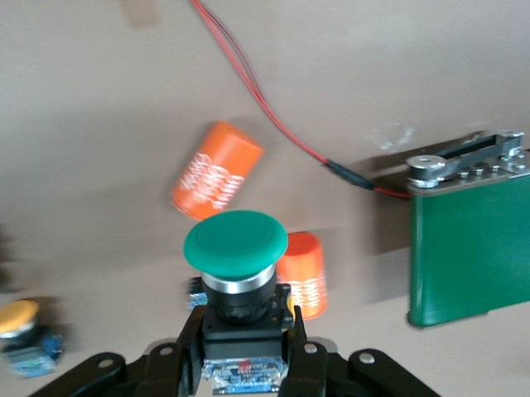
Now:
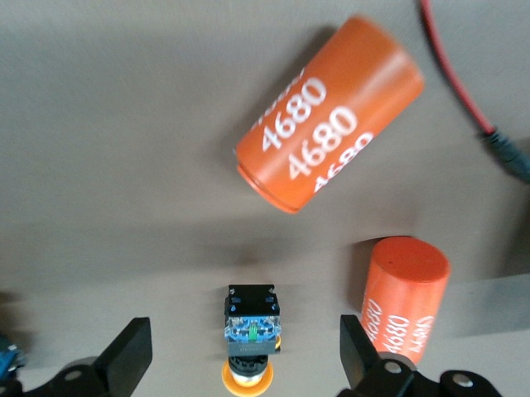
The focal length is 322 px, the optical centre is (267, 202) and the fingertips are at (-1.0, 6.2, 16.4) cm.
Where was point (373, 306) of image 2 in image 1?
[282, 277]
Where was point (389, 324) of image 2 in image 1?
[292, 287]
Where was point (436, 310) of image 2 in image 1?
[318, 275]
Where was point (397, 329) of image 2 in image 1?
[298, 290]
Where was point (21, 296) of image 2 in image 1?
[59, 299]
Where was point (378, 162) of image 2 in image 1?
[264, 187]
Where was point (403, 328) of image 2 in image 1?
[300, 289]
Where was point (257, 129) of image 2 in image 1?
[179, 180]
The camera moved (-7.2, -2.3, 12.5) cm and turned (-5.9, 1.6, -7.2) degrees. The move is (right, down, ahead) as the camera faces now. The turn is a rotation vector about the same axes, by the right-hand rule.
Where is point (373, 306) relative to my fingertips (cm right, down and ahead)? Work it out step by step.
In image 1: (282, 277)
Lens distortion: small
Corrected for the turn = (282, 277) rotated by (5.9, -1.6, 7.2) degrees = (266, 243)
Parallax in x = 266 - 373 = -107 px
Pixels from centre = 266 - 267 = -1 px
Depth = (focal length × move right - pixels from centre × move ahead) / parallax = (322 × (-7.2) - (-1) × 12.5) / (-107) = (-2318.4 - (-12.5)) / (-107) = -2305.9 / (-107) = 21.6 cm
Right of the camera ≈ 7.2 cm
Down from the camera ≈ 7.1 cm
From the fingertips = (right, down, depth) - fingertips = (7.2, 7.1, 21.6) - (-1.0, 6.2, 16.4) = (8.2, 0.9, 5.2) cm
Between the fingers? no
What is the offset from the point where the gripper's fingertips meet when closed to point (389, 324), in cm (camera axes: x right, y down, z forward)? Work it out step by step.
In image 1: (292, 287)
Lens distortion: small
Corrected for the turn = (292, 287) rotated by (5.9, -1.6, 7.2) degrees = (274, 254)
Parallax in x = 274 - 389 = -115 px
Pixels from centre = 274 - 267 = 7 px
Depth = (focal length × move right - pixels from centre × move ahead) / parallax = (322 × (-7.2) - 7 × 12.5) / (-115) = (-2318.4 - 87.5) / (-115) = -2405.9 / (-115) = 20.9 cm
Right of the camera = (x - centre x) × depth / focal length = (389 - 267) × 20.9 / 322 = 7.9 cm
Down from the camera = (y - centre y) × depth / focal length = (324 - 202) × 20.9 / 322 = 7.9 cm
From the fingertips = (right, down, depth) - fingertips = (7.9, 7.9, 20.9) - (-1.0, 6.2, 16.4) = (8.9, 1.7, 4.5) cm
Between the fingers? no
